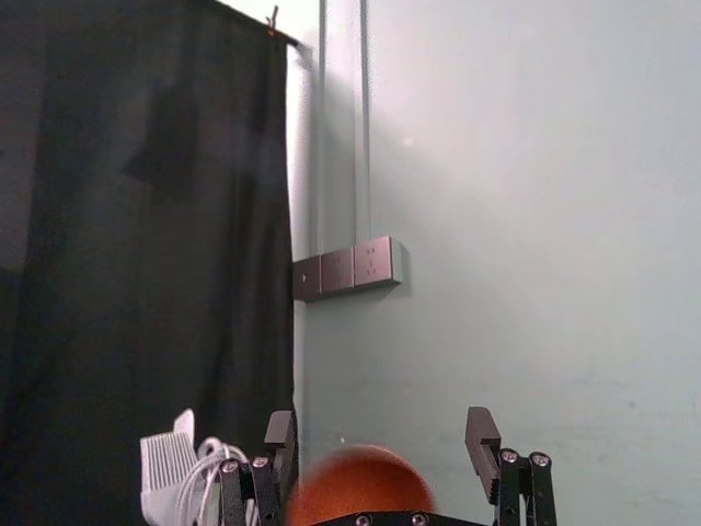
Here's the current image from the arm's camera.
* **pixel <482, 316> camera depth (inches):** 28
* **camera depth of pixel <87, 491> (inches):** 27
* **straight-line distance pixel <48, 248> to pixel <482, 316> (inches):** 29
* **z offset pixel <179, 353> from pixel <502, 307> (inches):** 5
